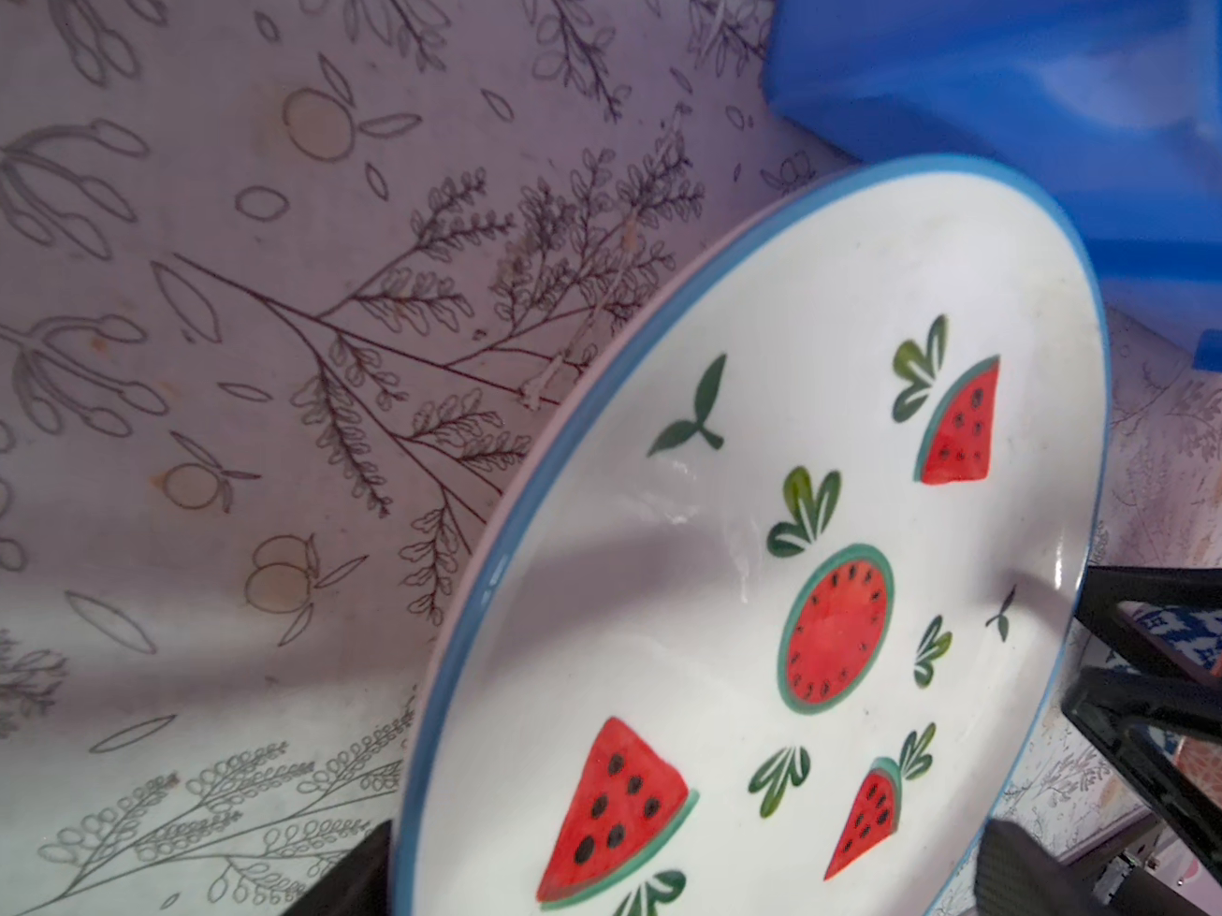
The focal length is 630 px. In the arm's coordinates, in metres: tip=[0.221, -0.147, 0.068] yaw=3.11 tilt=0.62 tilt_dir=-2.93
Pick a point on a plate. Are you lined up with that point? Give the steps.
Plate: pixel (750, 652)
Spot straight below the gripper: (619, 760)
Gap right in the image ≈ 0.034 m
Gap up in the image ≈ 0.005 m
Image right, in the arm's axes = (cos(yaw), sin(yaw)) = (cos(3.11), sin(3.11)) = (-1.000, 0.032)
Image up, in the arm's axes = (-sin(yaw), cos(yaw)) = (-0.032, -1.000)
Move = gap right * image right + gap up * image up = 0.034 * (-1.000, 0.032) + 0.005 * (-0.032, -1.000) = (-0.034, -0.004) m
New position = tip + move = (0.221, -0.147) + (-0.034, -0.004) = (0.187, -0.151) m
Length of the move = sqrt((-0.034)^2 + (-0.004)^2) = 0.034 m
Lined up (within 0.02 m)? 0.034 >= 0.02, so no
